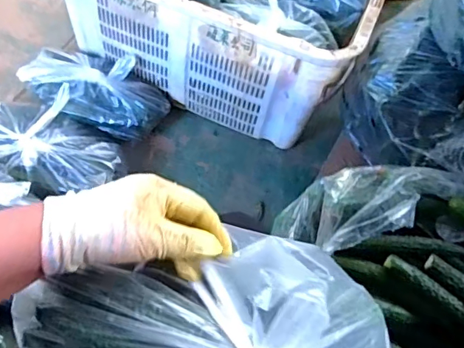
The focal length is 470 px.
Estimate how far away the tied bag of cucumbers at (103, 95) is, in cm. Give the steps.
Edge pixels: (37, 55), (165, 117)
Physical size ≈ 33.0 cm
Size in pixels = √((165 − 37)² + (117 − 55)²) = 142 px
Depth = focal length × physical size ÷ size in pixels = 470 × 33.0 ÷ 142 = 109.2 cm
